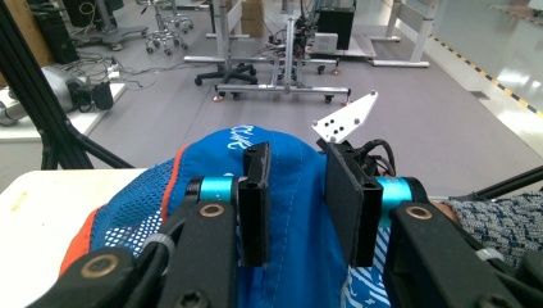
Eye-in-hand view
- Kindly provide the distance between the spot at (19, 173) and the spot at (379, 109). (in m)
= 2.13
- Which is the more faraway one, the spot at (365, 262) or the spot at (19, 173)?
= spot at (19, 173)
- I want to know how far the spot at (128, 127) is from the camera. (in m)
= 1.72
